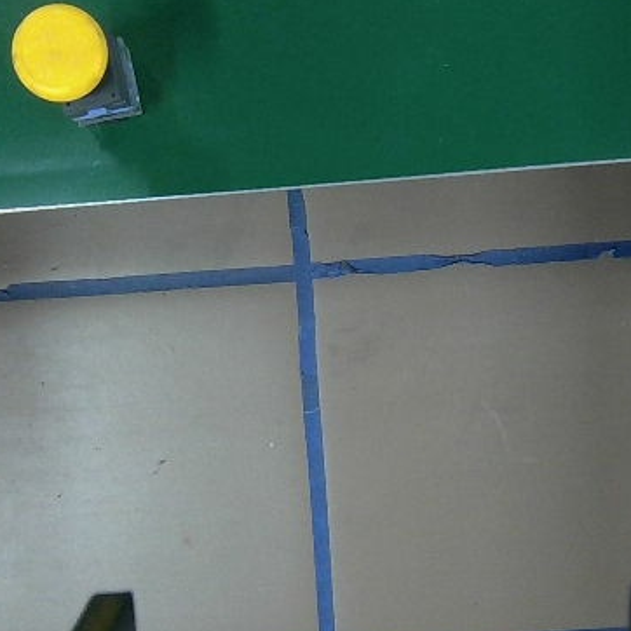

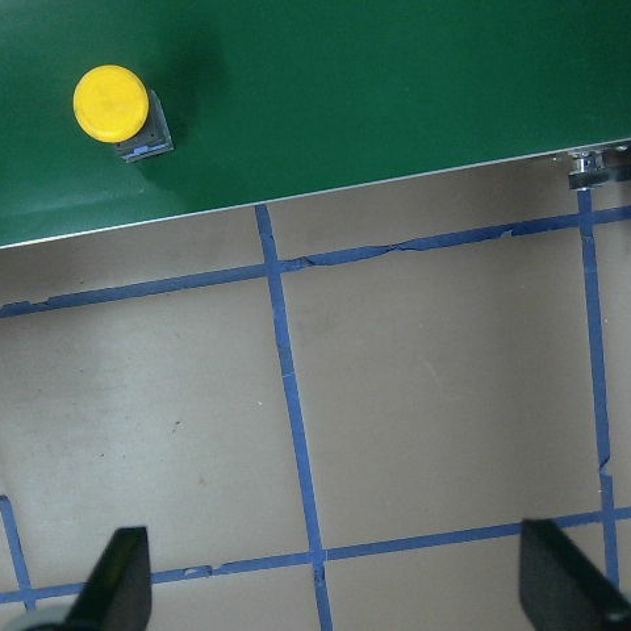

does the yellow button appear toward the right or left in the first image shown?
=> left
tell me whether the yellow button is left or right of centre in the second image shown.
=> left
